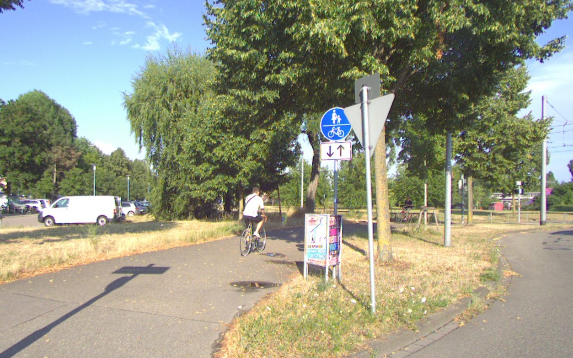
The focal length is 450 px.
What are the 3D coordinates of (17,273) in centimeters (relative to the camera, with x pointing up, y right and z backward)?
(-163, -485, -759)

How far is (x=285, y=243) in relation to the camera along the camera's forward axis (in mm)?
14502

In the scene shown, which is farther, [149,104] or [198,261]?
[149,104]

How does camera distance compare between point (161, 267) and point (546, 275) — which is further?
point (546, 275)

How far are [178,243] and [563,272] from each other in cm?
968

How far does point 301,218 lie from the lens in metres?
30.6

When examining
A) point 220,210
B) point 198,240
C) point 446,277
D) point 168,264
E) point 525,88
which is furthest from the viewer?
point 220,210

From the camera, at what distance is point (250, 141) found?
2323 centimetres

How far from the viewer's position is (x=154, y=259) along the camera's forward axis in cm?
1022

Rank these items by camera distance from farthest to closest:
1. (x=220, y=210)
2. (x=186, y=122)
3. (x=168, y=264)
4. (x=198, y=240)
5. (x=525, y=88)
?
(x=220, y=210)
(x=525, y=88)
(x=186, y=122)
(x=198, y=240)
(x=168, y=264)

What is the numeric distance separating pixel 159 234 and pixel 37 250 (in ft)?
18.7

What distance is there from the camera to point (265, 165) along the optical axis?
2389cm

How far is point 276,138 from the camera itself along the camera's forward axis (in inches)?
860

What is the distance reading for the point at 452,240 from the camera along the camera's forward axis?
1704 centimetres

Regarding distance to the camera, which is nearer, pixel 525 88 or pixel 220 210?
pixel 525 88

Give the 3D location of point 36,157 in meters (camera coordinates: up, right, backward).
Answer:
(3.22, -37.66, -64.57)

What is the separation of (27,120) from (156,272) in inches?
2794

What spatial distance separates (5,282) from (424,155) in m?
16.4

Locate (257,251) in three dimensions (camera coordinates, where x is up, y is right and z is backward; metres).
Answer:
(-1.94, -0.83, -12.55)

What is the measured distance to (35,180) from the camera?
221 feet

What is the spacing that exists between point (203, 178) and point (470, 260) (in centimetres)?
1911

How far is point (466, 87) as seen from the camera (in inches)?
497

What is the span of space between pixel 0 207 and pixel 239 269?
36696 millimetres
